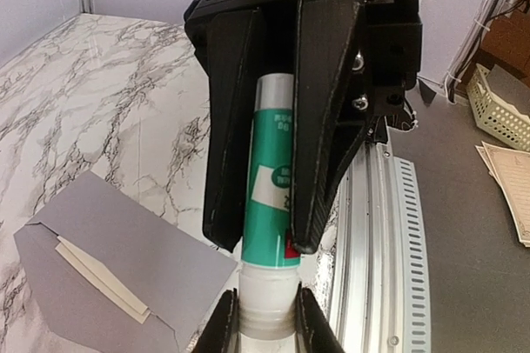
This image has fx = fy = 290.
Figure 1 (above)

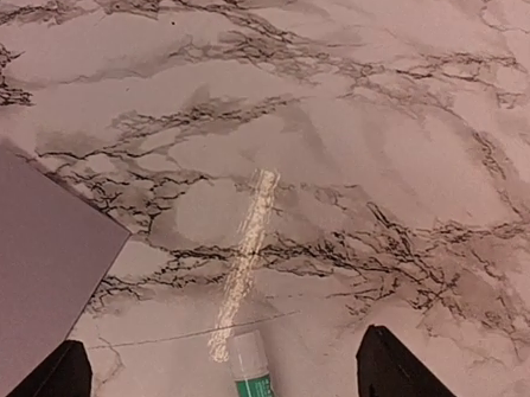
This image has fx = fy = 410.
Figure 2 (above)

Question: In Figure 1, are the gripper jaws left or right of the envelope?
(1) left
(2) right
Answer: 2

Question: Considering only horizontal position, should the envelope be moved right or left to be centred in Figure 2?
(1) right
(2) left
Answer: 1

